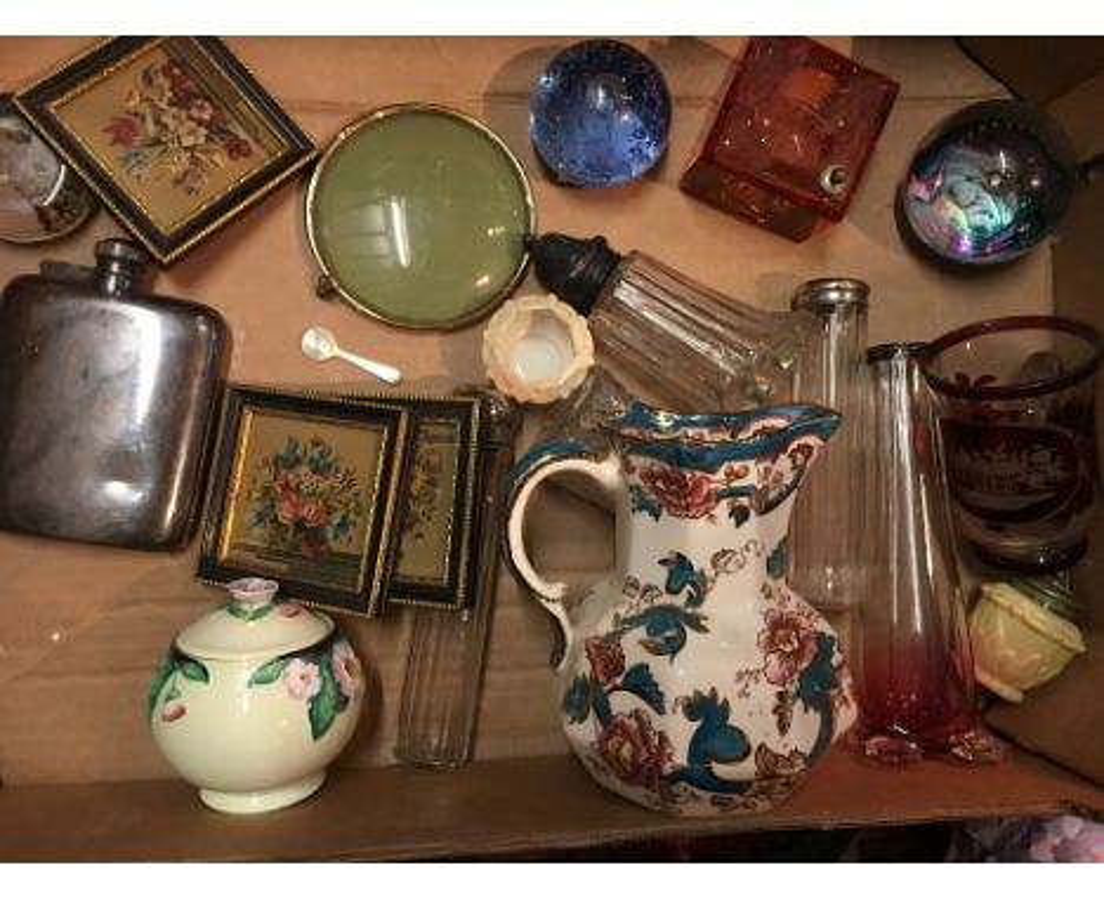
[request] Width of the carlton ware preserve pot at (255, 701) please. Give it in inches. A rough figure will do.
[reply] 4
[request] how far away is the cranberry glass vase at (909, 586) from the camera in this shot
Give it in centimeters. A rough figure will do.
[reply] 59
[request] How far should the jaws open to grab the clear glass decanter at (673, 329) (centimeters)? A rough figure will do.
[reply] 6
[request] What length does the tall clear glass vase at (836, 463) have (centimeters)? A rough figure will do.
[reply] 17
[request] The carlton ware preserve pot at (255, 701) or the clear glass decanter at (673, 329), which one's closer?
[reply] carlton ware preserve pot
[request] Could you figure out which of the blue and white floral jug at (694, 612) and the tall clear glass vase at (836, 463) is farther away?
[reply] tall clear glass vase
